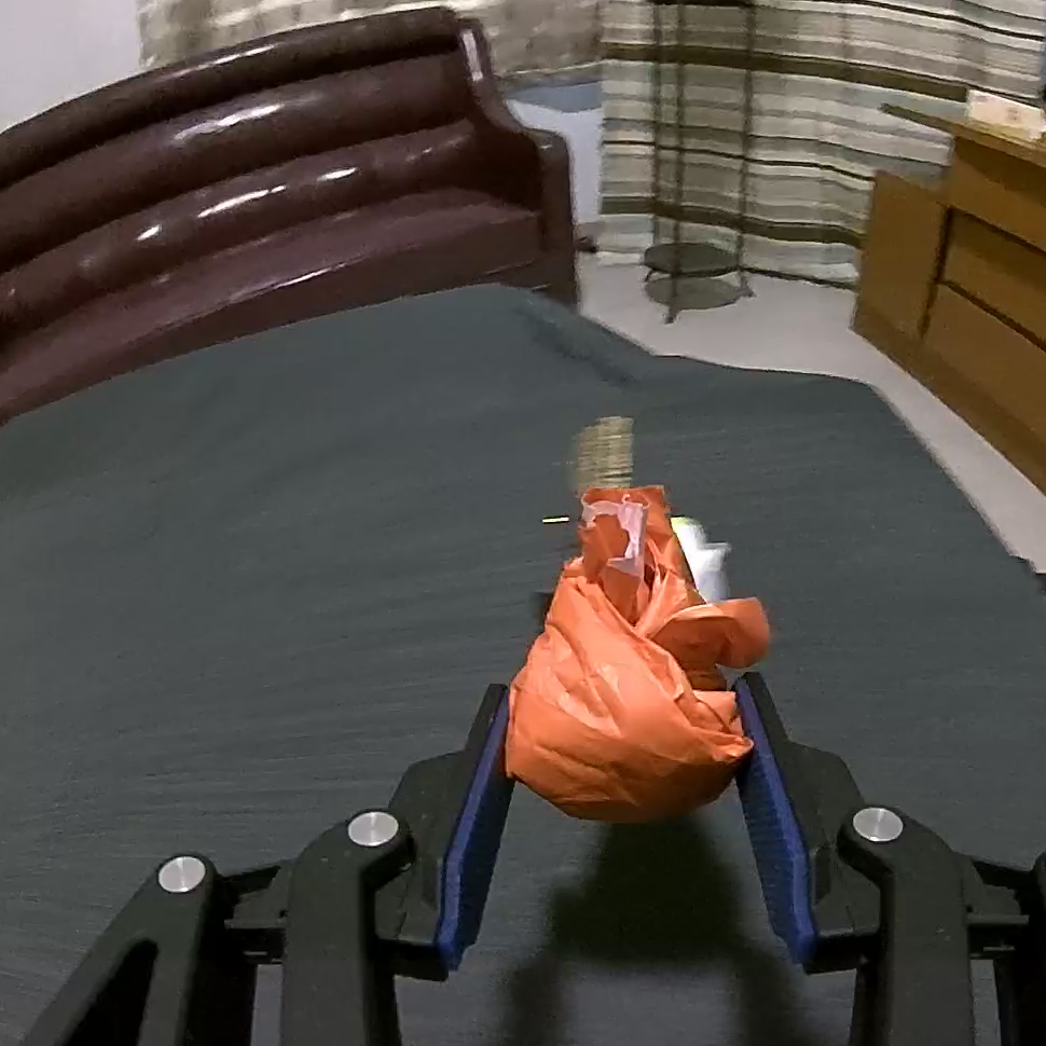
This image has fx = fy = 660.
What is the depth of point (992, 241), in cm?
109.8
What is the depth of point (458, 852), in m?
0.07
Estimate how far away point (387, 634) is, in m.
0.21
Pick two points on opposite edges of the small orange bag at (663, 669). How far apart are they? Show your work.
True size ≈ 3.4 cm
Edges: (545, 624), (733, 696)
Apparent size = √((733 - 545)² + (696 - 624)²) = 201 px
